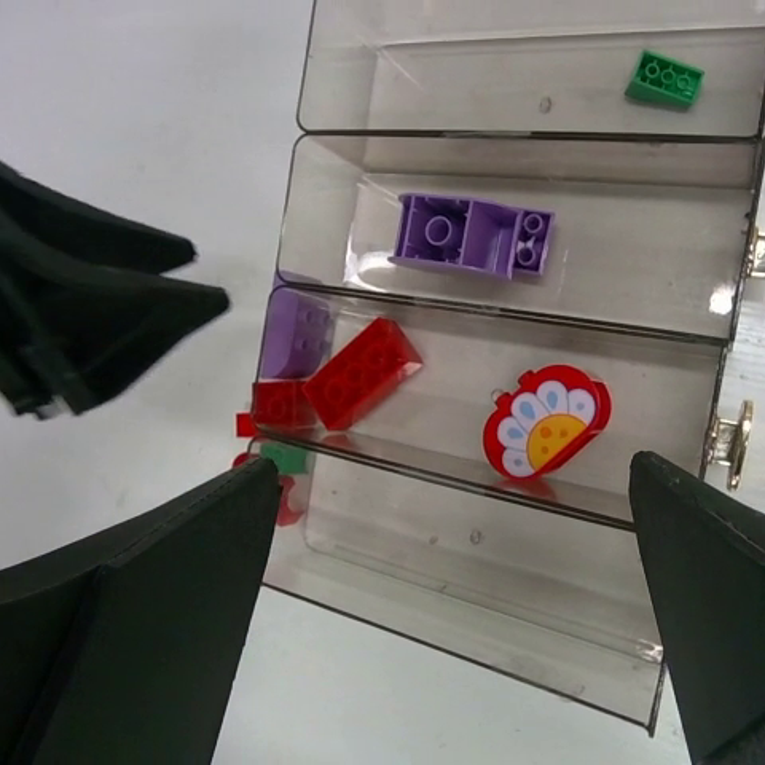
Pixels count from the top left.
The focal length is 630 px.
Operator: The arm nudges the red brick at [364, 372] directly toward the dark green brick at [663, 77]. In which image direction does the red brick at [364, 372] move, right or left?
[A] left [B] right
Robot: B
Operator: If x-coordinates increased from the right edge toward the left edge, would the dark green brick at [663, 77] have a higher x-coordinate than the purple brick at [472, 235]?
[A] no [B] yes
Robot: A
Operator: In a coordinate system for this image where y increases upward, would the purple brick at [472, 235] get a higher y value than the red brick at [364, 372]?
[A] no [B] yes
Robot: B
